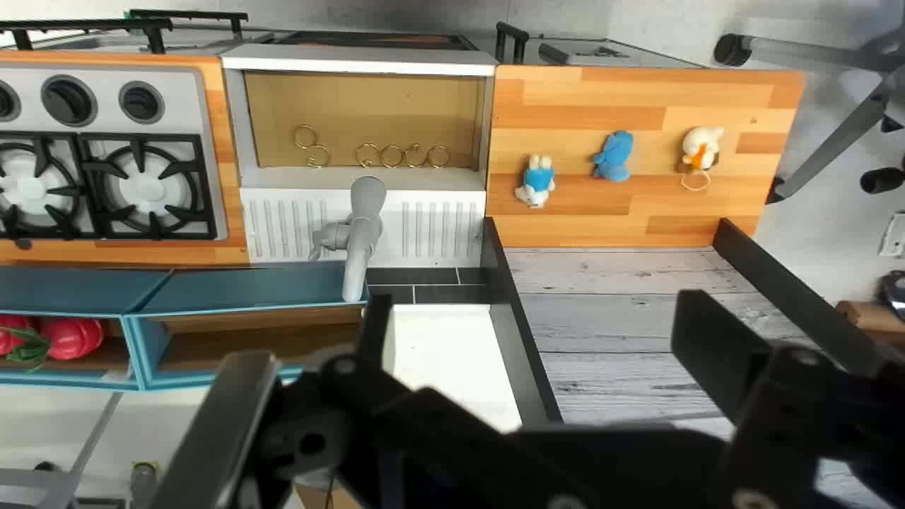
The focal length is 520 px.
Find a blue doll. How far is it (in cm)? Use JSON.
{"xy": [613, 157], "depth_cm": 67.4}
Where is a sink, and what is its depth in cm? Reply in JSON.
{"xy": [368, 102], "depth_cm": 71.3}
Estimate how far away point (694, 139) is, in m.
0.672
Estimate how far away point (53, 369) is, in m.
0.610
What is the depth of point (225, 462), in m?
0.079
